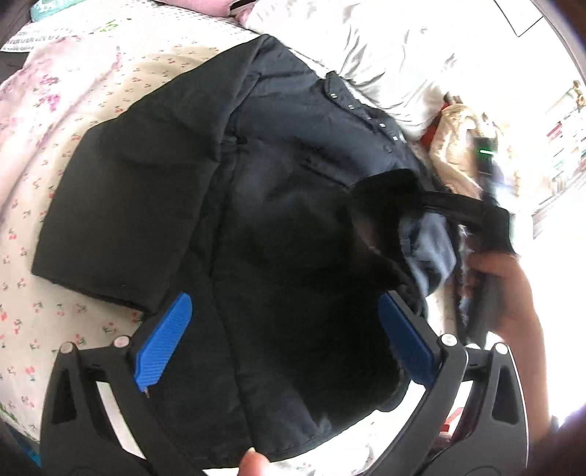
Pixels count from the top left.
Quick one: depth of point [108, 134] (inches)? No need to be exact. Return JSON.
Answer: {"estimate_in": 7}
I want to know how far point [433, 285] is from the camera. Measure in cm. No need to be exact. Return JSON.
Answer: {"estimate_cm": 33}
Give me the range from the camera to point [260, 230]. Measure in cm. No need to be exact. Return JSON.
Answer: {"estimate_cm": 23}
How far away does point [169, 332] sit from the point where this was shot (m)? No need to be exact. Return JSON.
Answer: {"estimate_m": 0.08}
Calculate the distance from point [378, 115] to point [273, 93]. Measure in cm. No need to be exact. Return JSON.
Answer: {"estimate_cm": 31}
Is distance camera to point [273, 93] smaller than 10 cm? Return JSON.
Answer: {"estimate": false}
